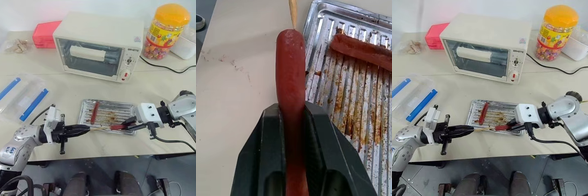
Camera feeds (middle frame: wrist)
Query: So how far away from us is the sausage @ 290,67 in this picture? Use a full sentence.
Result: The estimated depth of the sausage @ 290,67 from the camera is 89 millimeters.
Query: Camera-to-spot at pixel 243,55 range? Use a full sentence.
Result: In camera coordinates, the spot at pixel 243,55 has a depth of 194 millimeters.
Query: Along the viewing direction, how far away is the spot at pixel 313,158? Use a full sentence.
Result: The camera is separated from the spot at pixel 313,158 by 66 millimeters.
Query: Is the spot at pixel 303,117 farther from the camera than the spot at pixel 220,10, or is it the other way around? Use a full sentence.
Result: Depth comparison of the spot at pixel 303,117 and the spot at pixel 220,10: the farther is the spot at pixel 220,10.
